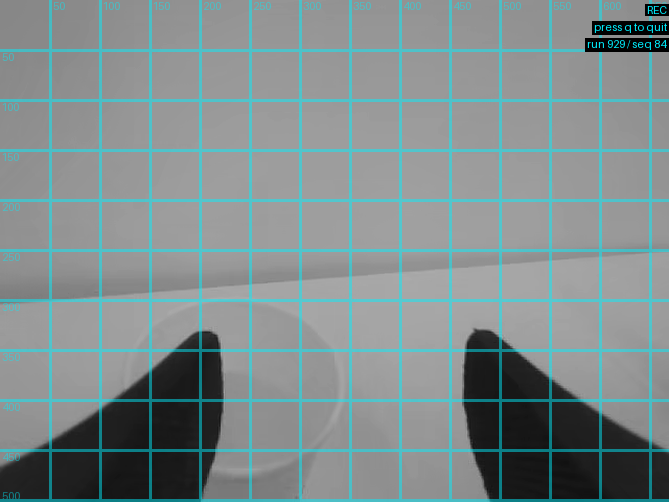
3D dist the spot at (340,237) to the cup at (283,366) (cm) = 25.8
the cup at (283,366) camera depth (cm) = 24.1
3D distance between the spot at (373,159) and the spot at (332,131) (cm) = 5.0
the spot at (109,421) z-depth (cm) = 7.8
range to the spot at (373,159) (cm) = 45.7
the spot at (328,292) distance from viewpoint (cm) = 46.3
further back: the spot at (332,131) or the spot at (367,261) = spot at (367,261)
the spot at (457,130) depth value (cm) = 47.1
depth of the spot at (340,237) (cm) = 49.1
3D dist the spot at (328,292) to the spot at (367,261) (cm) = 7.3
